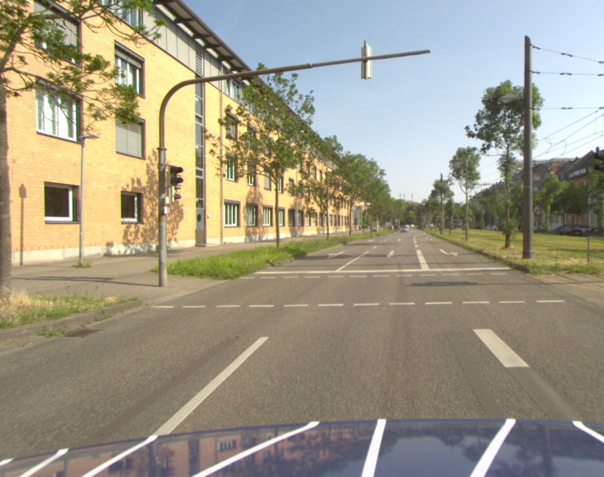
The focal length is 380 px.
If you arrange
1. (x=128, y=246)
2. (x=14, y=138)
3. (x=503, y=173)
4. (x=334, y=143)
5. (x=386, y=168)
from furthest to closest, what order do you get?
1. (x=386, y=168)
2. (x=334, y=143)
3. (x=128, y=246)
4. (x=503, y=173)
5. (x=14, y=138)

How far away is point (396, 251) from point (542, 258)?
880 centimetres

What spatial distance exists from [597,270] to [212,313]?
33.6ft

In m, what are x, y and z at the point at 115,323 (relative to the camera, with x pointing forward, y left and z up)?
(8.12, 3.33, -1.57)

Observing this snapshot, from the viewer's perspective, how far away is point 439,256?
17.6m

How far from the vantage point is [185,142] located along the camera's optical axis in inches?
976

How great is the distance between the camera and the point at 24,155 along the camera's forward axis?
15.7 m

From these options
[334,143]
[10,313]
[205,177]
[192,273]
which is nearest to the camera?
[10,313]

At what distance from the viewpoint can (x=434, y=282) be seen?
33.6 ft

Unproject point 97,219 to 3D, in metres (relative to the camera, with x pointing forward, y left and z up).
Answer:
(18.75, 8.42, 0.86)

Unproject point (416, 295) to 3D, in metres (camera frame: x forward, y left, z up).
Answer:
(8.45, -2.70, -1.32)

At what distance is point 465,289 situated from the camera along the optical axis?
880 centimetres

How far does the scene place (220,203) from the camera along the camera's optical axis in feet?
95.1

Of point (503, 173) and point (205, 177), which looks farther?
point (205, 177)

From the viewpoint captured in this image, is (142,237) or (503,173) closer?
(503,173)

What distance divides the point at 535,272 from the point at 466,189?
71.6ft

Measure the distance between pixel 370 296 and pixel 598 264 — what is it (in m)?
8.54

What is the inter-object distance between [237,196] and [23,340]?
995 inches

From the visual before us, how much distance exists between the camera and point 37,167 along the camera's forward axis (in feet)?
53.0

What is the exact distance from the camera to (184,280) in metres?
12.1

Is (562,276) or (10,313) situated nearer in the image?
(10,313)

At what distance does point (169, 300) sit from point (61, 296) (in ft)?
6.56

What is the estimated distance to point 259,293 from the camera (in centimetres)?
1029
